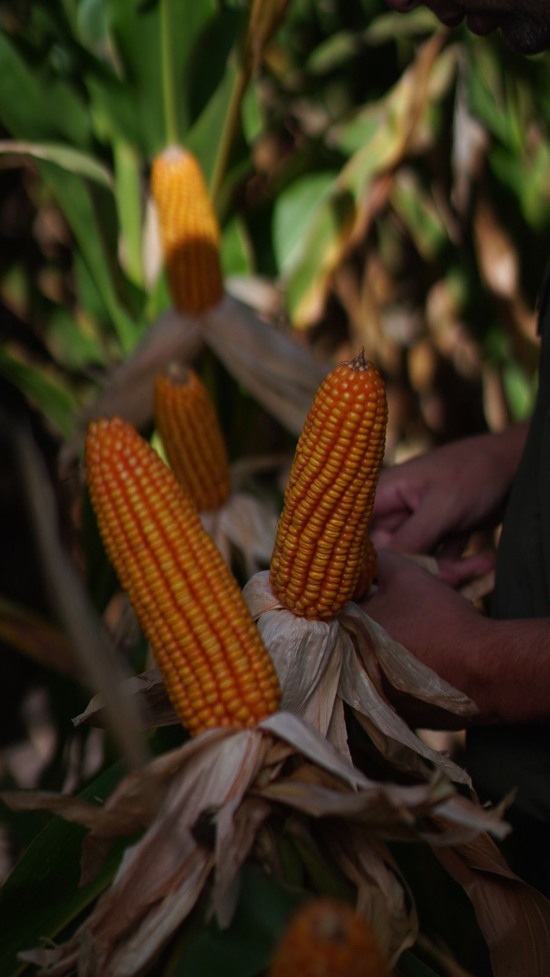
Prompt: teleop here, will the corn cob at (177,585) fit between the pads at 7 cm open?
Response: yes

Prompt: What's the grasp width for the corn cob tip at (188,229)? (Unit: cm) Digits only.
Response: 4.9

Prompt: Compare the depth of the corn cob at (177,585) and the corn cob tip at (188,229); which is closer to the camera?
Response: corn cob

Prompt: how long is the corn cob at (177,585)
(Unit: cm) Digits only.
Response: 17.4

